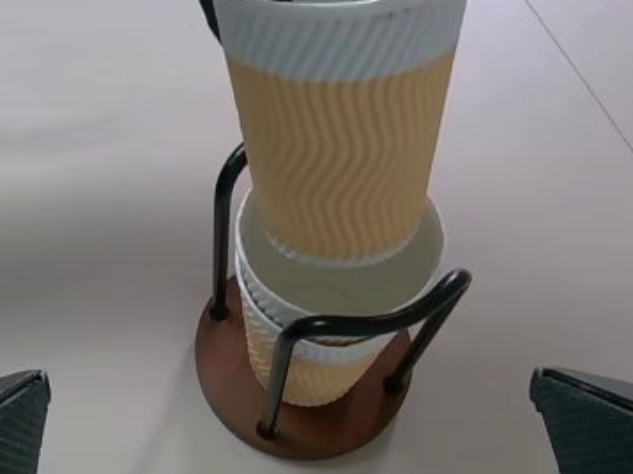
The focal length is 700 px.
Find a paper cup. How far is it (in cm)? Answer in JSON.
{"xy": [338, 68], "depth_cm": 16.6}
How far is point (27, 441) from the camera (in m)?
0.095
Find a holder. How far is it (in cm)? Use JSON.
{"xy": [329, 430], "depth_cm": 30.7}
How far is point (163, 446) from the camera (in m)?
0.318
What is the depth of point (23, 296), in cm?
34.9
